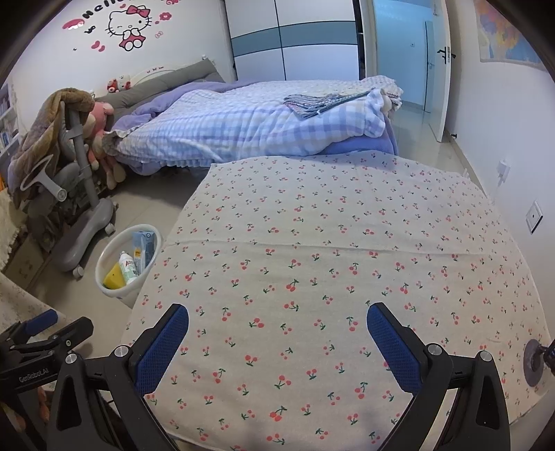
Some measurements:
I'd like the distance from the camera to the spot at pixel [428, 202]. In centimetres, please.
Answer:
35 centimetres
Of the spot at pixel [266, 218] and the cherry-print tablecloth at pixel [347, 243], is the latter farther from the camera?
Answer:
no
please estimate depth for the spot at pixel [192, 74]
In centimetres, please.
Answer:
152 centimetres
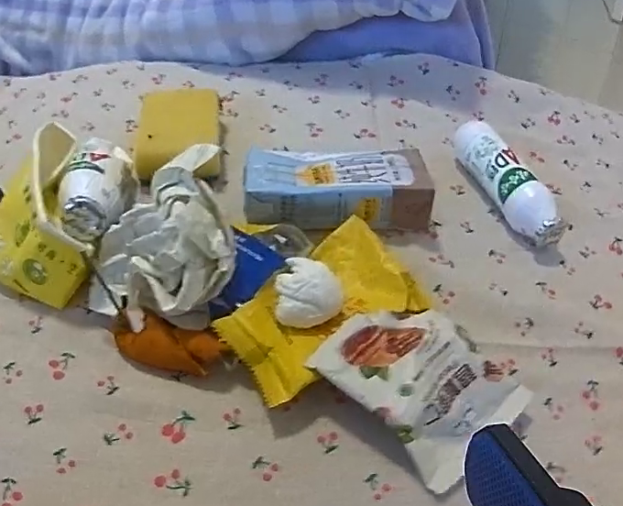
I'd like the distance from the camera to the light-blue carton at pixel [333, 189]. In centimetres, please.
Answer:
34 centimetres
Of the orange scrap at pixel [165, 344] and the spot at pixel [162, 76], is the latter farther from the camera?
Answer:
yes
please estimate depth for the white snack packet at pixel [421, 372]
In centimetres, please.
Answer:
27 centimetres
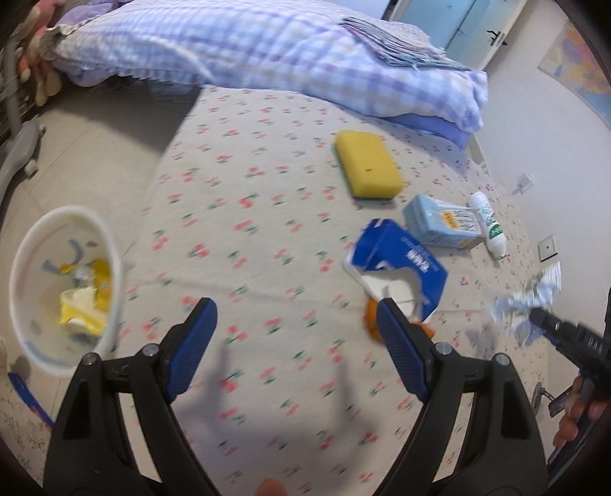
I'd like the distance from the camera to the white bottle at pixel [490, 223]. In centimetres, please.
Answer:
27 centimetres
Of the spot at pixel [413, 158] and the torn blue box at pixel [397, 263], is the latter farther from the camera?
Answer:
no
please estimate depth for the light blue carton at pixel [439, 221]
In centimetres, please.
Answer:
22 centimetres
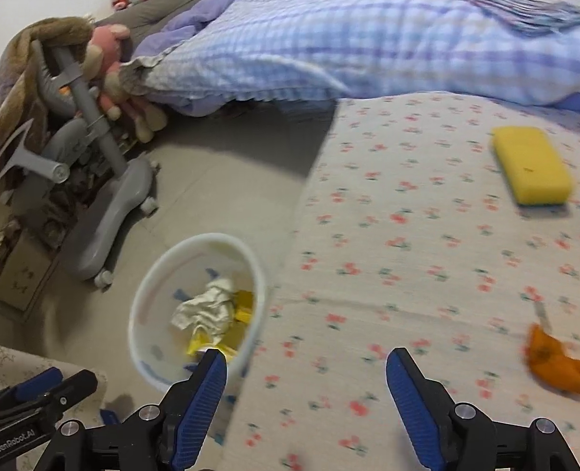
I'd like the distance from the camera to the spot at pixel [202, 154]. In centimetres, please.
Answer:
114 centimetres
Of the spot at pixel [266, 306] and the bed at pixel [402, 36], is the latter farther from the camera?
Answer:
yes
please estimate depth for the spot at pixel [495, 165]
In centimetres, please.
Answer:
24 centimetres
